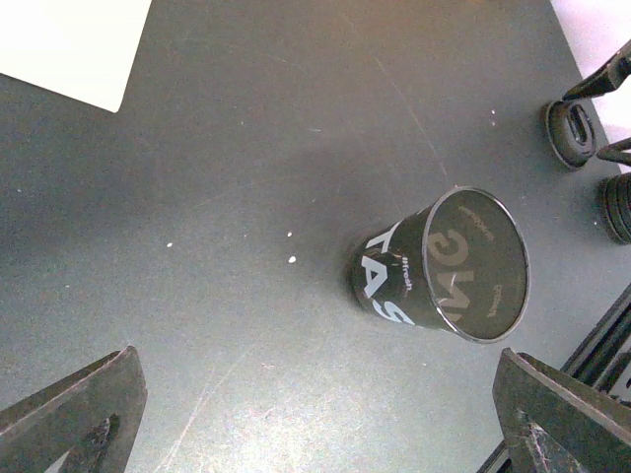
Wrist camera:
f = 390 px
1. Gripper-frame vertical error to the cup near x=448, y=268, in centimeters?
6.9 down
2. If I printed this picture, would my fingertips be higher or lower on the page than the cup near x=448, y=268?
lower
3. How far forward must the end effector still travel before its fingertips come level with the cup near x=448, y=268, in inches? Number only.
6.8
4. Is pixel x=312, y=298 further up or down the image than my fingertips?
up
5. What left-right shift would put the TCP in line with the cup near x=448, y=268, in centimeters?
9.2 right
